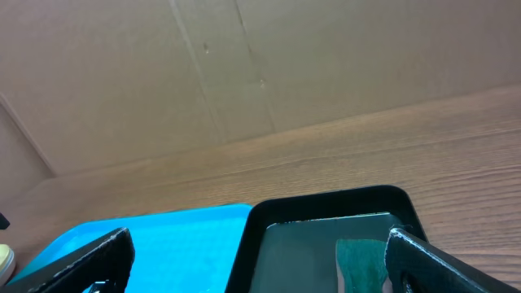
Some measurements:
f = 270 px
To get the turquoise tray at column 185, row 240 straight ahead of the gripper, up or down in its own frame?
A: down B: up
A

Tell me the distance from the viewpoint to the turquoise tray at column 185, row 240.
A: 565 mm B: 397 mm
B

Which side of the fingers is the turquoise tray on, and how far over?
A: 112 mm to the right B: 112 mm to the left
B

